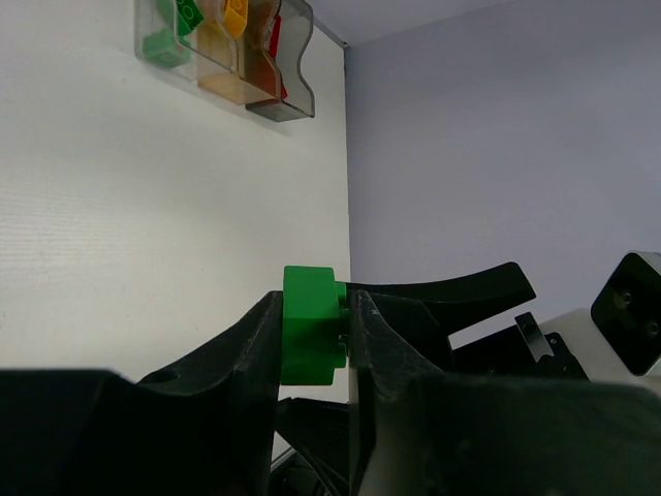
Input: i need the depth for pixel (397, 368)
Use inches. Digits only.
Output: 3.1
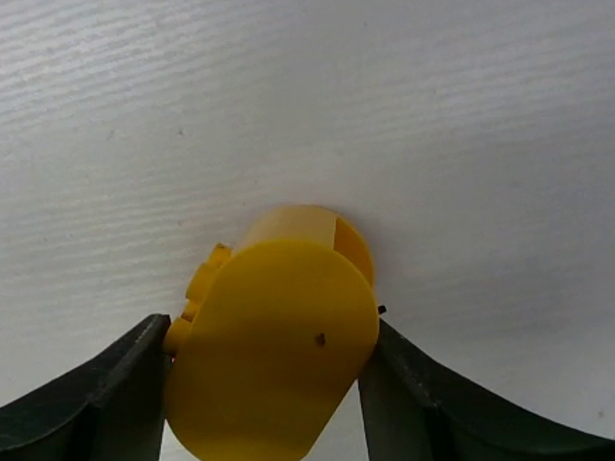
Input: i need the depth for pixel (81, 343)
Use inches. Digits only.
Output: 6.3
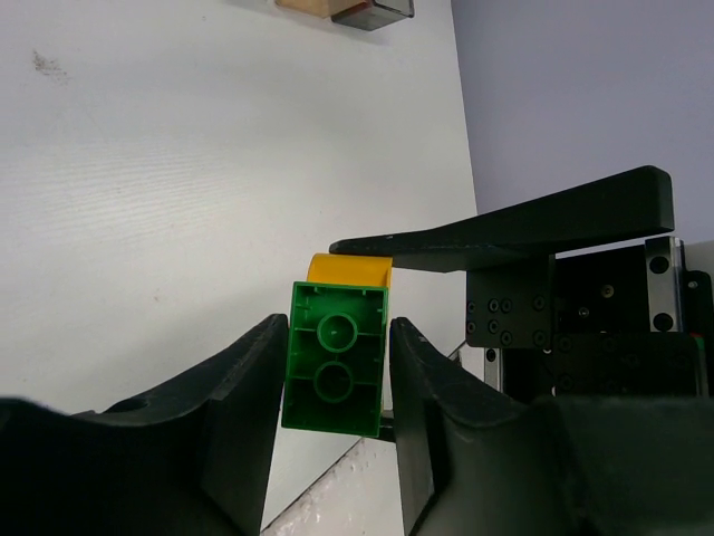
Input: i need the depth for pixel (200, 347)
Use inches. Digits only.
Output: 14.9
